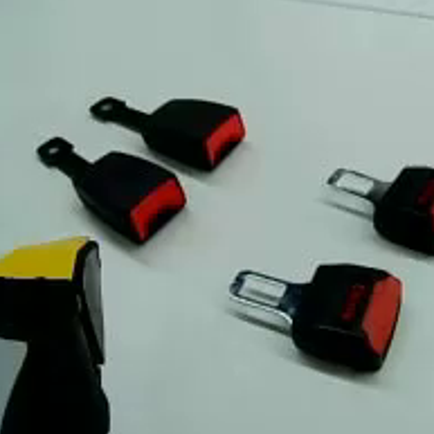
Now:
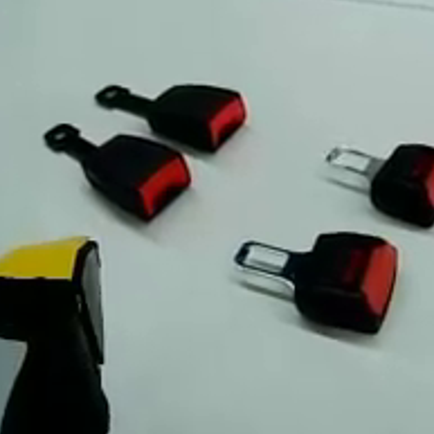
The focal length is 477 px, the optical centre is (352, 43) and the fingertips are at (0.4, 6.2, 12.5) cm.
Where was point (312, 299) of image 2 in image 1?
[310, 335]
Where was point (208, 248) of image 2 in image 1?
[202, 274]
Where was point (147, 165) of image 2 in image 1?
[140, 186]
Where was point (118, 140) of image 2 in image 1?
[111, 158]
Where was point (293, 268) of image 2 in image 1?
[291, 301]
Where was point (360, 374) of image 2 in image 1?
[359, 408]
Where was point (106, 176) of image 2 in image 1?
[99, 196]
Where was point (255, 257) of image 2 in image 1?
[251, 287]
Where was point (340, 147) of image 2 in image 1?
[343, 168]
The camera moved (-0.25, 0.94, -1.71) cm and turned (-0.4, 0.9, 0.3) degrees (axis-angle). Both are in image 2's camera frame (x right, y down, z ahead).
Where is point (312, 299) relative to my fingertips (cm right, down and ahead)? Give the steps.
Same point in image 1: (310, 335)
Lens distortion: too large to triangulate
Depth ~ 21.5 cm
Right of the camera ~ -2.0 cm
Down from the camera ~ 12.9 cm
From the fingertips = (right, down, depth) - fingertips = (-2.0, 12.9, 21.5) - (0.4, 6.2, 12.5) = (-2.4, 6.7, 9.0) cm
Is that point where the fingertips would close? no
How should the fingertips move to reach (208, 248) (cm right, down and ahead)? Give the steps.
Same point in image 1: (202, 274)
Lens distortion: too large to triangulate
Depth ~ 26.6 cm
Right of the camera ~ -8.9 cm
Down from the camera ~ 12.7 cm
From the fingertips = (right, down, depth) - fingertips = (-8.9, 12.7, 26.6) - (0.4, 6.2, 12.5) = (-9.3, 6.5, 14.1) cm
Is that point where the fingertips would close? no
